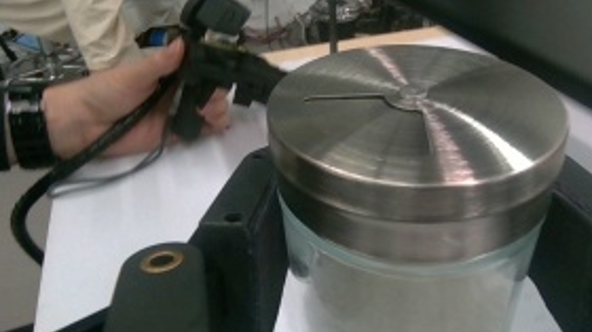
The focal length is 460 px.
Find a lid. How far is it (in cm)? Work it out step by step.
Pixel: (419, 130)
Opposite edges: (273, 154), (563, 154)
Span in pixels = 563 - 273 = 290 px
Real span ≈ 4.8 cm
Distance = focal length × real span / span in pixels = 460 × 4.8 / 290 = 7.6 cm
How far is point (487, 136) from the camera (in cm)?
7.6
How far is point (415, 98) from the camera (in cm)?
8.6
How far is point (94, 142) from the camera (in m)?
0.395
